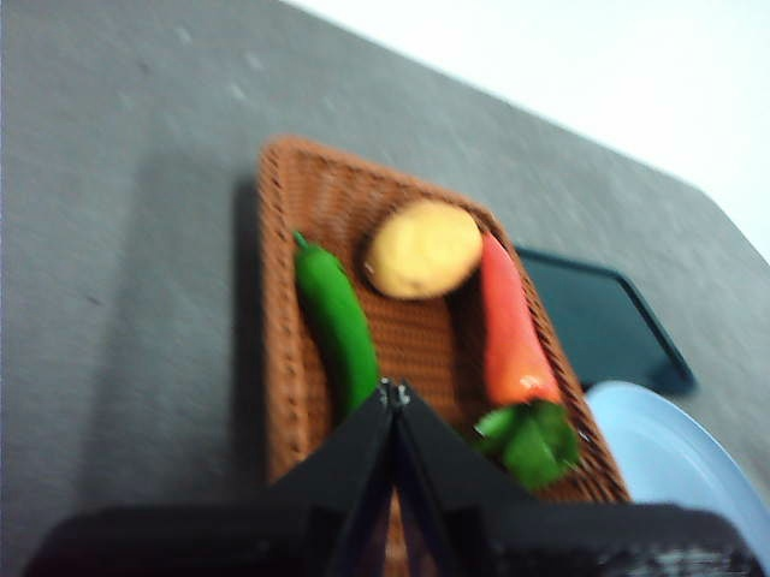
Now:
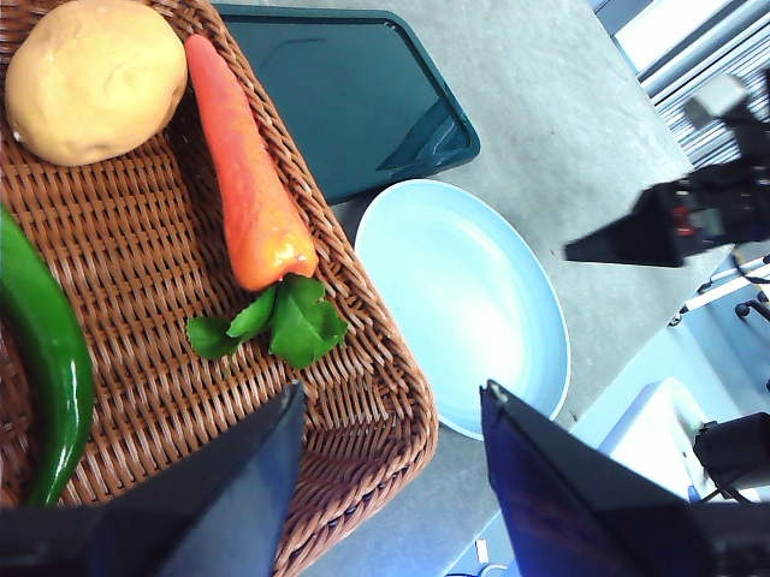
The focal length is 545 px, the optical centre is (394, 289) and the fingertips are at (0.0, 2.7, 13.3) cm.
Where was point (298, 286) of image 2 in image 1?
[540, 411]
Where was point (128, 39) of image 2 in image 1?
[454, 223]
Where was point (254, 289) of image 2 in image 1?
[504, 402]
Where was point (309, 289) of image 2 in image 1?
[550, 413]
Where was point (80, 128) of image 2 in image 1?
[411, 266]
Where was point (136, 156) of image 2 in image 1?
[428, 307]
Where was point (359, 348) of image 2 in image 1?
[583, 489]
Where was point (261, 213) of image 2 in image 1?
[520, 348]
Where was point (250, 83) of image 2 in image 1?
[521, 273]
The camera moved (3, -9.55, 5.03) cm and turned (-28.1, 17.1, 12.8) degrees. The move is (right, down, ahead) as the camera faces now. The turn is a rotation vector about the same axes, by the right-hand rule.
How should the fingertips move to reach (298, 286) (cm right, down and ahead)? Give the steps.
Same point in image 1: (540, 411)
Lens distortion: small
Corrected for the turn = (540, 411) rotated by (28.1, -17.1, -12.8) degrees = (366, 122)
Shift in y = 122 − 286 = -164 px
Pixels from centre = 122 − 289 = -167 px
Depth = (focal length × move down − pixels from centre × move ahead) ÷ shift = (545 × (-9.55) − (-167) × 5.03) ÷ (-164) = (-5204.75 − (-840.01)) ÷ (-164) = -4364.74 ÷ (-164) = 26.6 cm
Right of the camera = (x − centre x) × depth ÷ focal length = (298 − 394) × 26.6 ÷ 545 = -4.7 cm
Down from the camera = (y − centre y) × depth ÷ focal length = (286 − 289) × 26.6 ÷ 545 = -0.1 cm
Offset = (right, down, depth) − fingertips = (-4.7, -0.1, 26.6) − (0.0, 2.7, 13.3) = (-4.7, -2.8, 13.3) cm
If I closed now, would that point be between the fingertips? no
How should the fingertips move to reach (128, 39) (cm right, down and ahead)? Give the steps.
Same point in image 1: (454, 223)
Lens distortion: small
Corrected for the turn = (454, 223) rotated by (28.1, -17.1, -12.8) degrees = (227, -92)
Shift in y = -92 − 39 = -131 px
Pixels from centre = -92 − 289 = -381 px
Depth = (focal length × move down − pixels from centre × move ahead) ÷ shift = (545 × (-9.55) − (-381) × 5.03) ÷ (-131) = (-5204.75 − (-1916.43)) ÷ (-131) = -3288.32 ÷ (-131) = 25.1 cm
Right of the camera = (x − centre x) × depth ÷ focal length = (128 − 394) × 25.1 ÷ 545 = -12.3 cm
Down from the camera = (y − centre y) × depth ÷ focal length = (39 − 289) × 25.1 ÷ 545 = -11.5 cm
Offset = (right, down, depth) − fingertips = (-12.3, -11.5, 25.1) − (0.0, 2.7, 13.3) = (-12.3, -14.2, 11.8) cm
If I closed now, would that point be between the fingertips? no
